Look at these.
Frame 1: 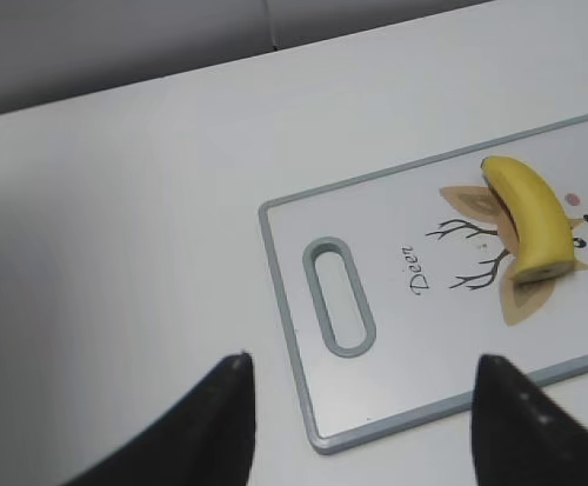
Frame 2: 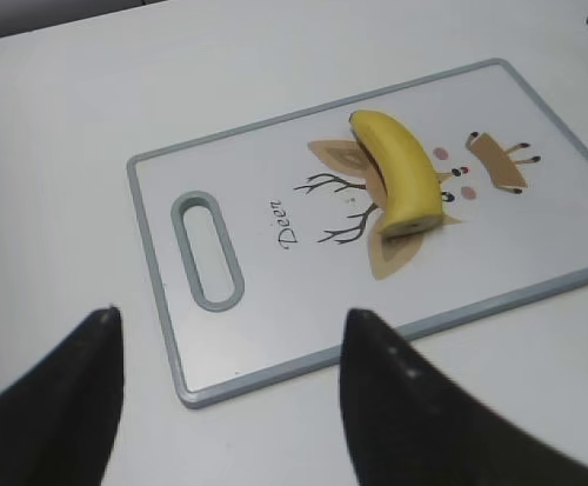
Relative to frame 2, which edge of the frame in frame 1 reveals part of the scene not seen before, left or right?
Left
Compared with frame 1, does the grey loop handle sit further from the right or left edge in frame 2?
Right
